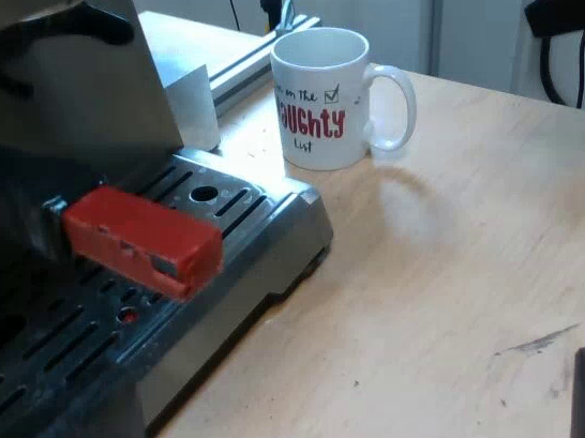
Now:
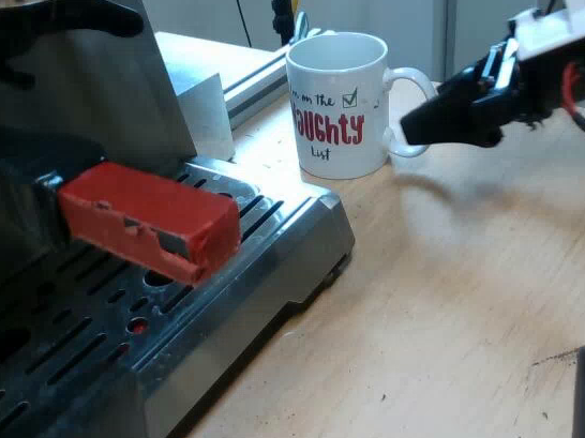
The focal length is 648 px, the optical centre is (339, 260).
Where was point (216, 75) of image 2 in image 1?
[203, 66]
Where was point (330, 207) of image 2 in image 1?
[310, 202]
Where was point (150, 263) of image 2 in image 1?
[143, 280]
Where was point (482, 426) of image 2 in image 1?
[444, 412]
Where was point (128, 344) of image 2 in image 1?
[119, 333]
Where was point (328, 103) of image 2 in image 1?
[311, 98]
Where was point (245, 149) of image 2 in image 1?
[231, 137]
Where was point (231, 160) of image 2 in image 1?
[217, 148]
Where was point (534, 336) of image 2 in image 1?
[496, 328]
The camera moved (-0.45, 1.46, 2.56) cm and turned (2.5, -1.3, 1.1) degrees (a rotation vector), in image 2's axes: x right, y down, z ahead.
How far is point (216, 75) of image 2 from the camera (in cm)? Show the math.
Match in image 1: (203, 66)
Lens distortion: small
Corrected for the turn = (203, 66) rotated by (-2.5, 1.3, -1.1) degrees = (216, 100)
Disparity in y = 100 - 75 = 25 px
Pixels from centre = 100 - 260 = -160 px
Depth = (focal length · move down - pixels from centre · move ahead) / disparity = (648 · 1.46 - (-160) · 2.56) / 25 = (946.08 - (-409.6)) / 25 = 1355.68 / 25 = 54.2 cm
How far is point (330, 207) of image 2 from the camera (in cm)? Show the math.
Match in image 1: (310, 202)
Lens distortion: small
Corrected for the turn = (310, 202) rotated by (-2.5, 1.3, -1.1) degrees = (324, 231)
Disparity in y = 231 - 207 = 24 px
Pixels from centre = 231 - 260 = -29 px
Depth = (focal length · move down - pixels from centre · move ahead) / disparity = (648 · 1.46 - (-29) · 2.56) / 24 = (946.08 - (-74.24)) / 24 = 1020.32 / 24 = 42.5 cm
